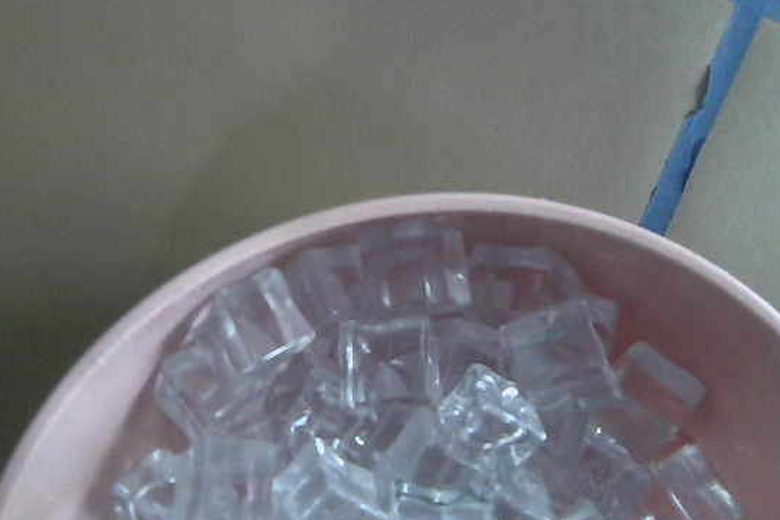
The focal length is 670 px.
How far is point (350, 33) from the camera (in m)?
0.226
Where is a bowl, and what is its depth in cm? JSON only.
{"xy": [754, 427], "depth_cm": 16.9}
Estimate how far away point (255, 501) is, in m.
0.172
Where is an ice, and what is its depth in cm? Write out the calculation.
Pixel: (415, 265)
Edge pixels: (363, 266), (466, 266)
Span in pixels = 466 - 363 = 103 px
Physical span ~ 2.7 cm
Depth = focal length * physical span / span in pixels = 670 * 2.7 / 103 = 17.6 cm
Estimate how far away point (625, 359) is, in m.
0.187
